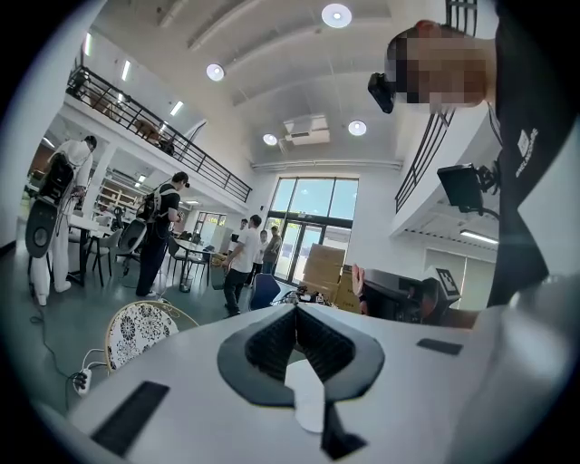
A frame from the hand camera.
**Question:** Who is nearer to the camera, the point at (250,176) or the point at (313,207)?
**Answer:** the point at (313,207)

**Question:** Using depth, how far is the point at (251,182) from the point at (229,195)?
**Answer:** about 1.47 m

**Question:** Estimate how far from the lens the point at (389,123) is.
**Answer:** about 2.77 m

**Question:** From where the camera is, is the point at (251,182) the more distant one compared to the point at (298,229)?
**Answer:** yes

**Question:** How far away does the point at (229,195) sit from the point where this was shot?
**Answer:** about 4.98 m

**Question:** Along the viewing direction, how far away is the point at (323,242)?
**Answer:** about 4.48 m

